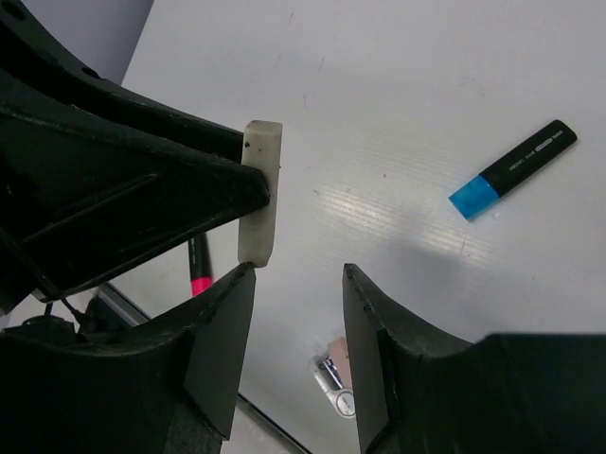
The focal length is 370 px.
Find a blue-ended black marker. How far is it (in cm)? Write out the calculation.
Location: (537, 150)
Edge pixels: (504, 156), (523, 180)
Size in the image = √((523 − 504)² + (180 − 156)²) = 31 px
Physical size ≈ 2.5 cm
Depth = focal length × physical size / size in the image = 370 × 2.5 / 31 = 29.8 cm
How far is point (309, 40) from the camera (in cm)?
44.1
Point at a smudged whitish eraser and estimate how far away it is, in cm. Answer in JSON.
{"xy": [261, 134], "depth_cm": 12.6}
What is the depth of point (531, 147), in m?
0.300
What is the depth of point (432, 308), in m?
0.329
